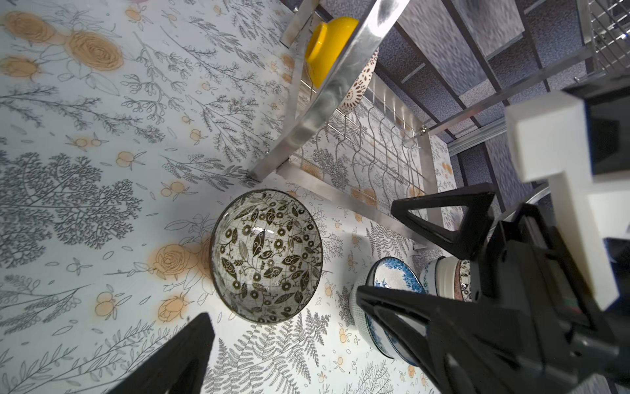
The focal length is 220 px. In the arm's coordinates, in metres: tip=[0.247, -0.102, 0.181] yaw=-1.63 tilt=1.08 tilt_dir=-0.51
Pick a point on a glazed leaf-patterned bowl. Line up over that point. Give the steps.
Glazed leaf-patterned bowl: pixel (265, 244)
Where the gripper would land: (230, 316)
Offset right in the image ≈ 0.045 m
Offset up in the image ≈ 0.069 m
Image right, in the arm's axes = (cos(yaw), sin(yaw)) = (cos(-1.63), sin(-1.63)) = (-0.059, -0.998)
Image up, in the arm's axes = (-sin(yaw), cos(yaw)) = (0.998, -0.059)
Move = offset right · image right + offset up · image up = 0.045 · (-0.059, -0.998) + 0.069 · (0.998, -0.059) = (0.066, -0.049) m
Target = tip + move = (0.247, -0.102) + (0.066, -0.049) = (0.313, -0.151) m
Distance to move = √(0.066² + (-0.049)²) = 0.082 m
Lined up before the move (within 0.02 m)? 0.082 ≥ 0.02, so no
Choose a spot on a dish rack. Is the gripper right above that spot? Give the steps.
Dish rack: pixel (342, 155)
Where the gripper would land: (230, 316)
Offset right in the image ≈ 0.183 m
Offset up in the image ≈ 0.248 m
Image right, in the arm's axes = (cos(yaw), sin(yaw)) = (cos(-1.63), sin(-1.63)) = (-0.059, -0.998)
Image up, in the arm's axes = (-sin(yaw), cos(yaw)) = (0.998, -0.059)
Move = offset right · image right + offset up · image up = 0.183 · (-0.059, -0.998) + 0.248 · (0.998, -0.059) = (0.237, -0.197) m
Target = tip + move = (0.247, -0.102) + (0.237, -0.197) = (0.484, -0.299) m
Distance to move = √(0.237² + (-0.197)²) = 0.308 m
Lined up (within 0.02 m)? 0.308 ≥ 0.02, so no
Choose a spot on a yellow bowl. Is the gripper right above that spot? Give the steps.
Yellow bowl: pixel (331, 34)
Where the gripper would land: (230, 316)
Offset right in the image ≈ 0.059 m
Offset up in the image ≈ 0.317 m
Image right, in the arm's axes = (cos(yaw), sin(yaw)) = (cos(-1.63), sin(-1.63)) = (-0.059, -0.998)
Image up, in the arm's axes = (-sin(yaw), cos(yaw)) = (0.998, -0.059)
Move = offset right · image right + offset up · image up = 0.059 · (-0.059, -0.998) + 0.317 · (0.998, -0.059) = (0.313, -0.078) m
Target = tip + move = (0.247, -0.102) + (0.313, -0.078) = (0.560, -0.180) m
Distance to move = √(0.313² + (-0.078)²) = 0.323 m
Lined up (within 0.02 m)? 0.323 ≥ 0.02, so no
